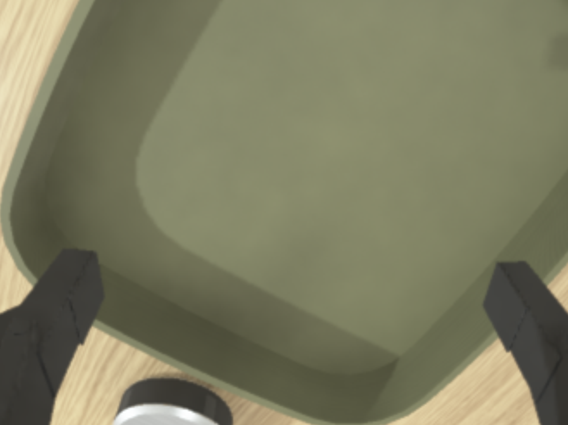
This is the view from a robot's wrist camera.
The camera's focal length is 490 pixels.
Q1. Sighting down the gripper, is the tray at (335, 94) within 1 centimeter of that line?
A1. no

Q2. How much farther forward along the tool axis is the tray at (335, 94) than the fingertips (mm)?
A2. 129 millimeters

